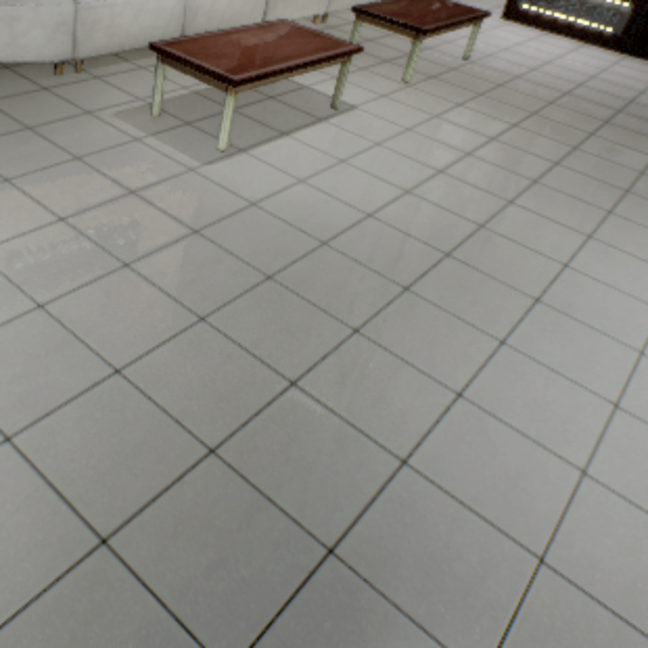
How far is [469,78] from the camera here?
267 inches

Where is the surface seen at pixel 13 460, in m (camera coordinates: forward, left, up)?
(2.19, 1.03, -0.45)

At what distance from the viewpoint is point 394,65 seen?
261 inches

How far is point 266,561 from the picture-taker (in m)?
2.21

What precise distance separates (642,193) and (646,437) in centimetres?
274

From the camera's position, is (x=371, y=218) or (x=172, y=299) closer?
(x=172, y=299)

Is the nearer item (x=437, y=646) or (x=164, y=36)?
(x=437, y=646)

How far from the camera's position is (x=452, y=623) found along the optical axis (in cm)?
225

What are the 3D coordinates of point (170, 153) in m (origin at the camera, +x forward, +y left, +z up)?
(4.10, 0.99, 1.10)

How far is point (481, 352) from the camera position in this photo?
3304mm

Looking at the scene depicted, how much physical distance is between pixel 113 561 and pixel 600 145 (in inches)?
210

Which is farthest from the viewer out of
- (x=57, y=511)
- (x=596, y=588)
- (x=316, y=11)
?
(x=316, y=11)

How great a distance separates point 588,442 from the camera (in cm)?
303

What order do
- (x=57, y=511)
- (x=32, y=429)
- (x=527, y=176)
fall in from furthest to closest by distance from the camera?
(x=527, y=176) > (x=32, y=429) > (x=57, y=511)

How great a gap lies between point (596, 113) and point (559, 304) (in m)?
3.67

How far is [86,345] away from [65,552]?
2.88 ft

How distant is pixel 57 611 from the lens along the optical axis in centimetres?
191

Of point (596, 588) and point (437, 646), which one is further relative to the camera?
point (596, 588)

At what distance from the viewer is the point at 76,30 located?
4.50 meters

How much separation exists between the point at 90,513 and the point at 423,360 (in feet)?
5.22

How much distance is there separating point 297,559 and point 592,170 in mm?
4264

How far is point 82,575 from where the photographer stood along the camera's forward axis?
200 centimetres

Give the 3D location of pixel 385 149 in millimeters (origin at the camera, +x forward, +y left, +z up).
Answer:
(4905, -434, 1293)
